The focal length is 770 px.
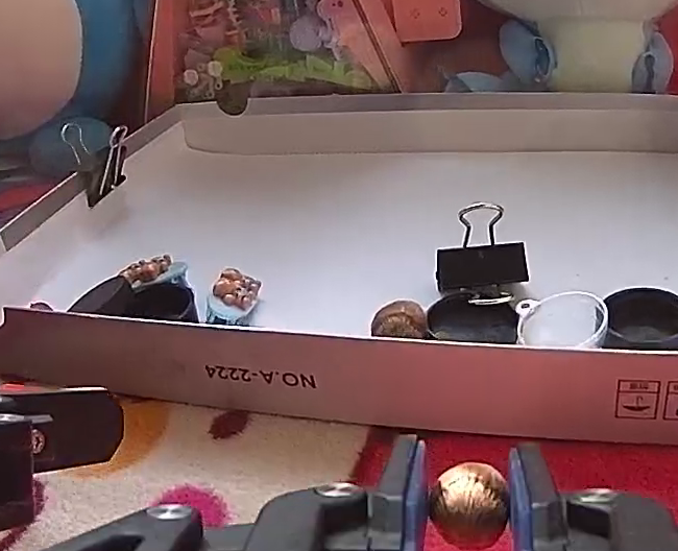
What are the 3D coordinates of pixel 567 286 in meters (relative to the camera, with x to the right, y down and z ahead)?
(0.088, 0.004, 0.290)

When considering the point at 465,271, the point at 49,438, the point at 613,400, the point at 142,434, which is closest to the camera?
the point at 49,438

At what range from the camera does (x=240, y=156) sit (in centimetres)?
45.6

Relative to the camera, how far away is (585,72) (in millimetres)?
390

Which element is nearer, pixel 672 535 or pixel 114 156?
pixel 672 535

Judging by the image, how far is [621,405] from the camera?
0.207 metres

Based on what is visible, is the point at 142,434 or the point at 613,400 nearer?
the point at 613,400

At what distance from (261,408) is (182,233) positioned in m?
0.149

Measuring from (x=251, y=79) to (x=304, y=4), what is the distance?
0.179 ft

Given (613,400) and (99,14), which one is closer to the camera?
(613,400)

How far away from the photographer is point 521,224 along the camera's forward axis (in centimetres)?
33.7

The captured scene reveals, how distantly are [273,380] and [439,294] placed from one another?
3.42 inches

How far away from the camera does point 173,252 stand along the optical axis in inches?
14.08

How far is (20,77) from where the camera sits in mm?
439

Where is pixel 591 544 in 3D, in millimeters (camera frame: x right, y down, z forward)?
(31, 34, 89)

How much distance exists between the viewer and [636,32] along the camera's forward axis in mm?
386

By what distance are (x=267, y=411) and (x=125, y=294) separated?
0.281 feet

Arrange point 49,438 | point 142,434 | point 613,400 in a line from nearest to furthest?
point 49,438, point 613,400, point 142,434

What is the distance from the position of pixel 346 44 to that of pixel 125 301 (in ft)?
0.675

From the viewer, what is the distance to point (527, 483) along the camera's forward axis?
11.1 centimetres

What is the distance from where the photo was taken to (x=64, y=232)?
36.2 cm

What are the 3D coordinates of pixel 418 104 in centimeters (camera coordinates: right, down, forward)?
(4.2, -9.3, 41.4)

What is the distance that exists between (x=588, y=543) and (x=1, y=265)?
0.970 feet
